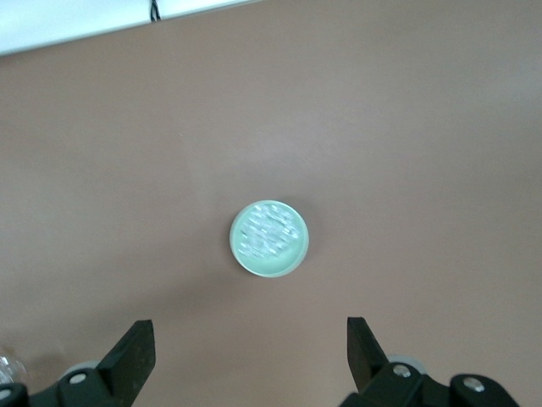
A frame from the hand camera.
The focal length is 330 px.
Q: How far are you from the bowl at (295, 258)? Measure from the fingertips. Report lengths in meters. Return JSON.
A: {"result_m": 0.434}
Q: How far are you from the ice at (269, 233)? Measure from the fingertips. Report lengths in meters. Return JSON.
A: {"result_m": 0.442}
